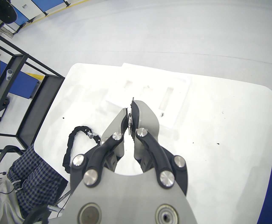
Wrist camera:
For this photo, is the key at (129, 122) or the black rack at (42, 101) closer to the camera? the key
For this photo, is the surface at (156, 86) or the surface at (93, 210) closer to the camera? the surface at (93, 210)
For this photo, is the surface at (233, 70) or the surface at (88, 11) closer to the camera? the surface at (233, 70)
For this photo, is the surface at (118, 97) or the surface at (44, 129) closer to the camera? the surface at (118, 97)
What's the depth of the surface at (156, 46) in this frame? 1231 mm
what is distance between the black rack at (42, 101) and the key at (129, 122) 1276 mm
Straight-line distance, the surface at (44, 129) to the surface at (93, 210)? 735 mm
